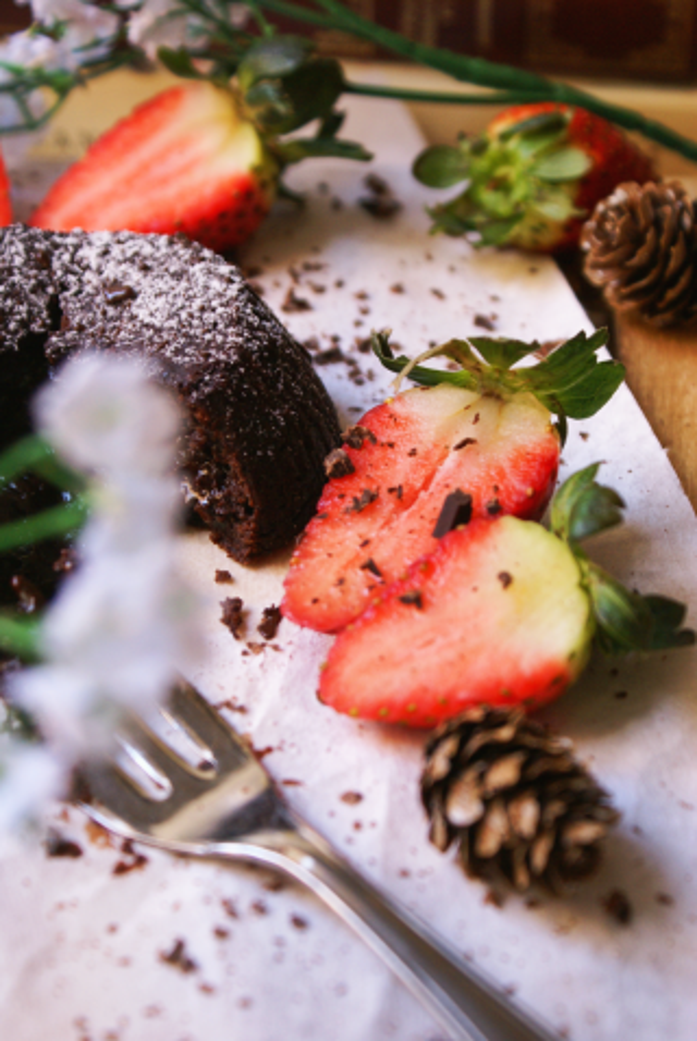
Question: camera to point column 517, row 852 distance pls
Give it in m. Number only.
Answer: 0.160

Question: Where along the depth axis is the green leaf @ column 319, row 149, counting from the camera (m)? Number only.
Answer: 0.254

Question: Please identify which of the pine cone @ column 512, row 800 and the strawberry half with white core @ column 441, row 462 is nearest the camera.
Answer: pine cone

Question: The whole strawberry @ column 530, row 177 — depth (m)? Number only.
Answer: 0.248

